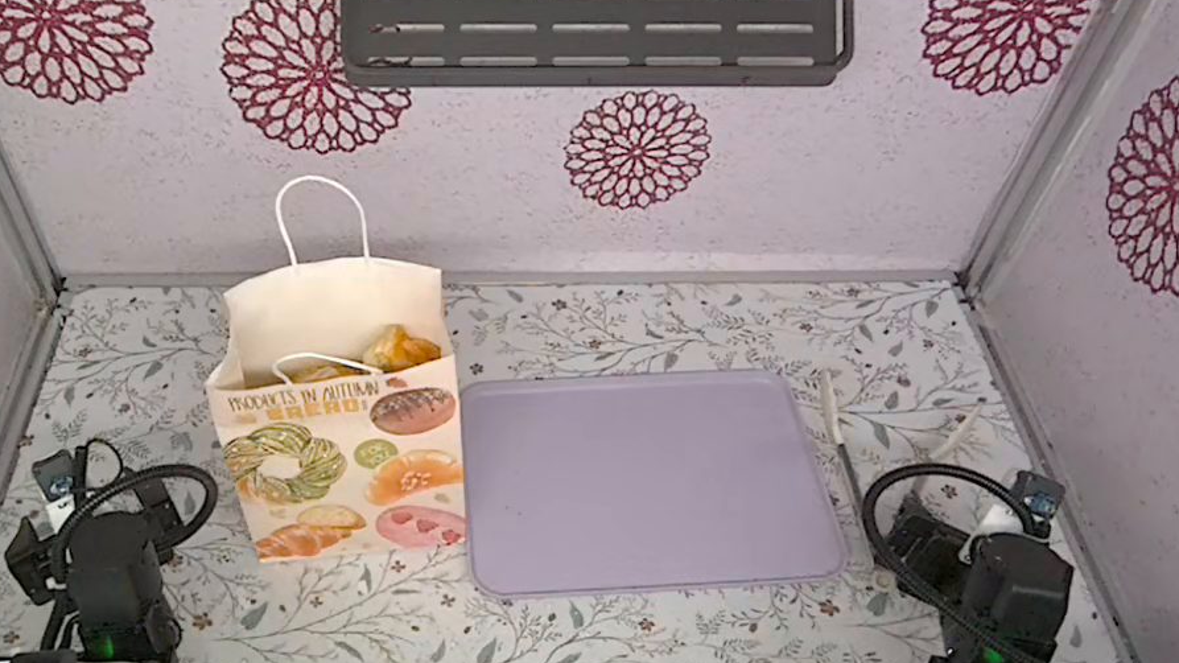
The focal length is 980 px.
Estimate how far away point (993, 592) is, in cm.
72.7
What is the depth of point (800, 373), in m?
1.15
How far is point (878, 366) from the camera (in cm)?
115.0
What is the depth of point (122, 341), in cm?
118.0
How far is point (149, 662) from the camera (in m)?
0.70
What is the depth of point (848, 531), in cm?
100.9
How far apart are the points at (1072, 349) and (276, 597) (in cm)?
92.1
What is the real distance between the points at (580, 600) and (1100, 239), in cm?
68.3
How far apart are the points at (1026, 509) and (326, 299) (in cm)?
61.8
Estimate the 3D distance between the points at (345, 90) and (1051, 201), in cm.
82.4
